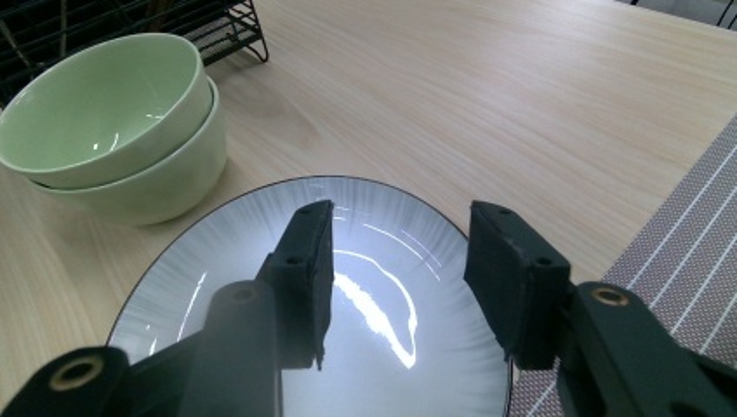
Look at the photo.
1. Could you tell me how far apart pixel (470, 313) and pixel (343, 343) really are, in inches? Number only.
2.5
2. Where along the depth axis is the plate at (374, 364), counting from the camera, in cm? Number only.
17.9
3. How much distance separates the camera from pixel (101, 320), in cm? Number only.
22.3
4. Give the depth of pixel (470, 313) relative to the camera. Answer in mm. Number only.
174
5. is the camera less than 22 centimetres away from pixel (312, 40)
no
